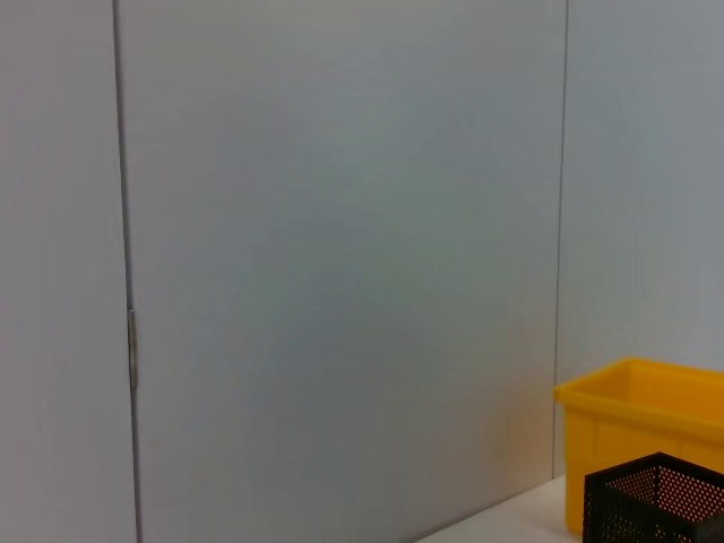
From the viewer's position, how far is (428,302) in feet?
1.772

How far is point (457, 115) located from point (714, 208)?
458 millimetres

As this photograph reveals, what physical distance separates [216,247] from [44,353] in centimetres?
11.2

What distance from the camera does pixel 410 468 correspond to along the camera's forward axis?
547 millimetres

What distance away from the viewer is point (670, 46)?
2.388 feet

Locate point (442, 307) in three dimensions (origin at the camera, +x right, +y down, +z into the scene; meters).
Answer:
(0.071, 0.026, 0.551)

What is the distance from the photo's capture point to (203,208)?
41.2 cm

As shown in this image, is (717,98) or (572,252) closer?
(572,252)

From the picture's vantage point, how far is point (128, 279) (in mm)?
388

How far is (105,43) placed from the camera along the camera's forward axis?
367mm

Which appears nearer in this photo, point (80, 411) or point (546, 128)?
point (80, 411)

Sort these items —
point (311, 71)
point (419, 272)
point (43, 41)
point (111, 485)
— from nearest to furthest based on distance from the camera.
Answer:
point (43, 41), point (111, 485), point (311, 71), point (419, 272)

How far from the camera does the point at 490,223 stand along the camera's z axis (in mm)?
577

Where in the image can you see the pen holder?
(663, 499)

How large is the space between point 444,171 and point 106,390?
0.293m

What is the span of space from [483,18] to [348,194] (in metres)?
0.191

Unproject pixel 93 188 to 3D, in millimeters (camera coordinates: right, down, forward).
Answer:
(-139, -46, 371)

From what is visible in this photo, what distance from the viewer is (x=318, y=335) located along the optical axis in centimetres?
47.6
